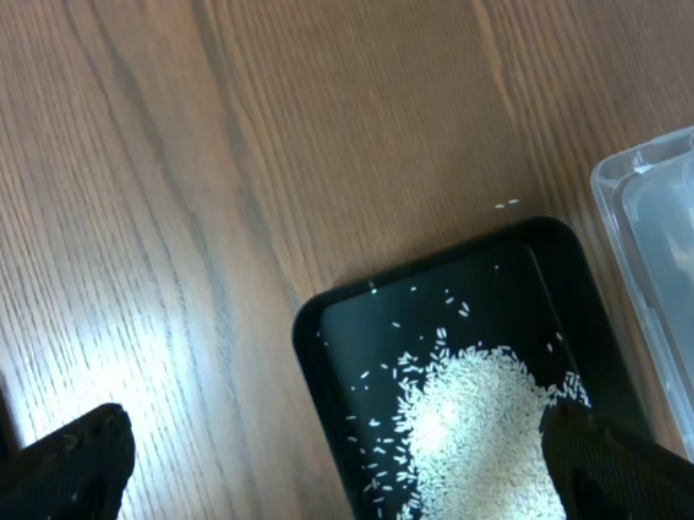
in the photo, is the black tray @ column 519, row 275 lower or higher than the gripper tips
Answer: higher
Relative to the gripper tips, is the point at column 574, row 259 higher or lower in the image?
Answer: higher
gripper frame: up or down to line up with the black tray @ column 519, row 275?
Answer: down
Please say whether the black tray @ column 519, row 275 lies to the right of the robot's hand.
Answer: yep
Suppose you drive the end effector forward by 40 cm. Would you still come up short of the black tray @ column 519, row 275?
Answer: nope
